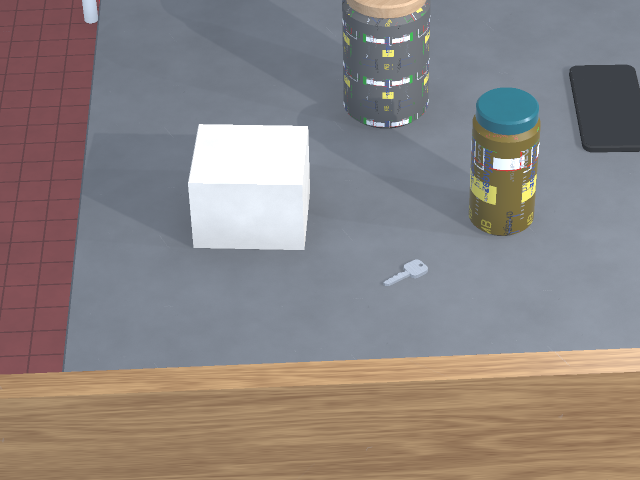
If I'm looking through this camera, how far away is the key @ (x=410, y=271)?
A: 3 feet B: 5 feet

B: 5 feet

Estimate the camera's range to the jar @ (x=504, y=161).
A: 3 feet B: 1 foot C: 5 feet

C: 5 feet

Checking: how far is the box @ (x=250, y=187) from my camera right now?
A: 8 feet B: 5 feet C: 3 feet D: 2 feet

B: 5 feet

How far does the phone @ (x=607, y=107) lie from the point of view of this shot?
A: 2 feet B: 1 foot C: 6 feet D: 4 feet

C: 6 feet

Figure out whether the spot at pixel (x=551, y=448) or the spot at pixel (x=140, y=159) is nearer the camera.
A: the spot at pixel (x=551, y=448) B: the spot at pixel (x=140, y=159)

A: the spot at pixel (x=551, y=448)

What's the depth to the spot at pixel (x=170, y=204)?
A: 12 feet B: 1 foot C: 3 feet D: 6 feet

D: 6 feet

